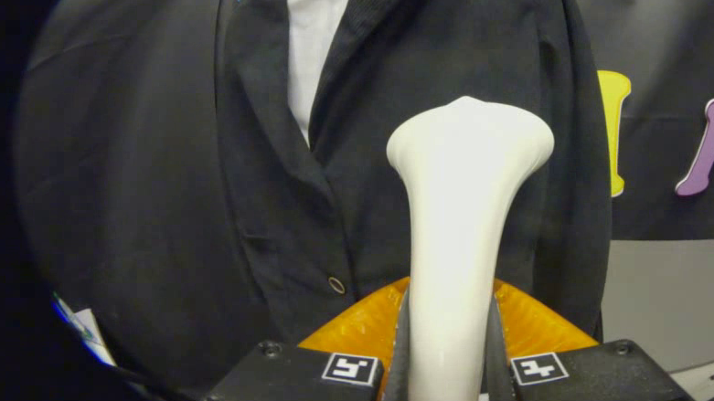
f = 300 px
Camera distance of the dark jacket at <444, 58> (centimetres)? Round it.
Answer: 20 centimetres
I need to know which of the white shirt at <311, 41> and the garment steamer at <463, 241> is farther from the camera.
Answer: The white shirt
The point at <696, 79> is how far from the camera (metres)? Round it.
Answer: 0.24 metres
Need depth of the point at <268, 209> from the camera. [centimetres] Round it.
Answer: 33 centimetres
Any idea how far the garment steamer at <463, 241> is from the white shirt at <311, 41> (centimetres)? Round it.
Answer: 26 centimetres
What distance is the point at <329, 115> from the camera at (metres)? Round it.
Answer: 0.25 metres
